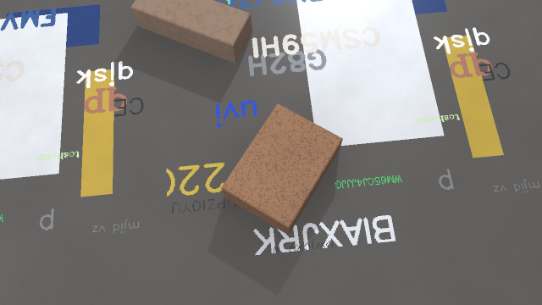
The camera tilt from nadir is 21 degrees.
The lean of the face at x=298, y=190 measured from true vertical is 90 degrees.
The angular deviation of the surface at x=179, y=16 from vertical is 90 degrees.
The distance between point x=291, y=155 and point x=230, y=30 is 4.0 in.
